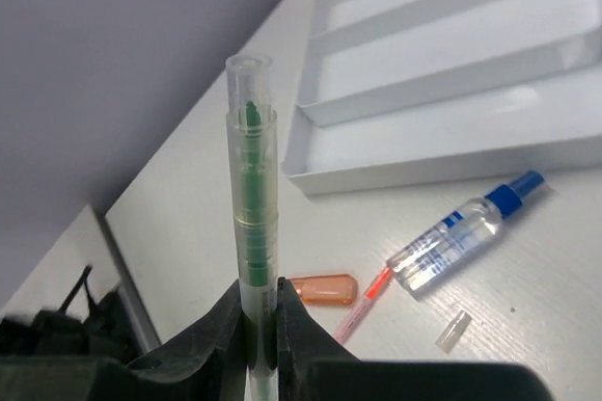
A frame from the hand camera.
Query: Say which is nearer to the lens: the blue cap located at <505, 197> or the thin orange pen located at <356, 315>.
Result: blue cap
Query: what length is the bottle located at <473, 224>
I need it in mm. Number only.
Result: 127
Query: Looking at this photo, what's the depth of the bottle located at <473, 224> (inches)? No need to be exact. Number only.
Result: 12
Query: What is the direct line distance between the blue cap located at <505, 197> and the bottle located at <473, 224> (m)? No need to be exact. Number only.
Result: 0.03
